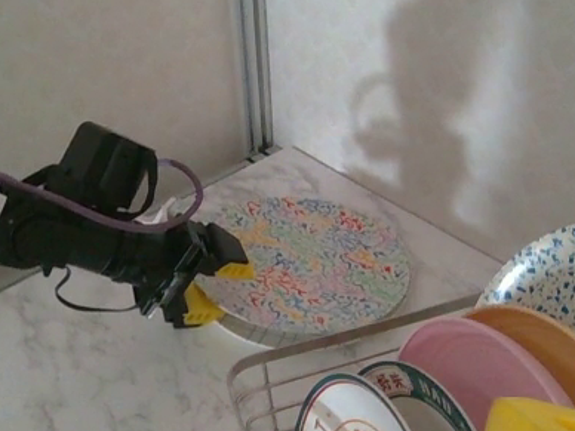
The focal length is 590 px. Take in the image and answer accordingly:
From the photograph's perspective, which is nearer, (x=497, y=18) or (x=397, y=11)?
(x=497, y=18)

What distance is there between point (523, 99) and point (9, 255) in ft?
1.584

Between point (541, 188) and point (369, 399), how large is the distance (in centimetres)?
34.3

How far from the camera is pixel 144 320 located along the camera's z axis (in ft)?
2.101

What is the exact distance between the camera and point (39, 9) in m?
0.632

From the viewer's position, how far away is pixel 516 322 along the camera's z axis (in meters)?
0.392

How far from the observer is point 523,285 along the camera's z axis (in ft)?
1.554

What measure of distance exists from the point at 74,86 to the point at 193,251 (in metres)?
0.322

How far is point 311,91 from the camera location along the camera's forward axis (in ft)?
2.704

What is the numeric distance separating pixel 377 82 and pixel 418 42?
87 mm

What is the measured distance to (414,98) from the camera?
685 mm

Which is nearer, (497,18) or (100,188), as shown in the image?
(100,188)

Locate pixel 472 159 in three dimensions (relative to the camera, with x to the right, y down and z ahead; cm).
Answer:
(20.1, -6.2, 66.1)

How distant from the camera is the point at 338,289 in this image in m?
0.651

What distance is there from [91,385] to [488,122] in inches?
19.19

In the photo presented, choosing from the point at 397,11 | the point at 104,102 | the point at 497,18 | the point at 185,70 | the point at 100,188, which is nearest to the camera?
the point at 100,188

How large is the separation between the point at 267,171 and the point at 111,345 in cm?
36.2

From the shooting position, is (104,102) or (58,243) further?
(104,102)

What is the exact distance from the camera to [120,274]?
504 mm

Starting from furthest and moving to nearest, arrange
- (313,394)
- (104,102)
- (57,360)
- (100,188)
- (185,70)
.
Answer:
(185,70), (104,102), (57,360), (100,188), (313,394)

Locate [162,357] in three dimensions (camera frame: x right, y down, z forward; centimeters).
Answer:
(-13.0, 14.8, 60.0)

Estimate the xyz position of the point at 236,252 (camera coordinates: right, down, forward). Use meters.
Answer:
(-0.051, 0.036, 0.576)

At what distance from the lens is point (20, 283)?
27.24 inches
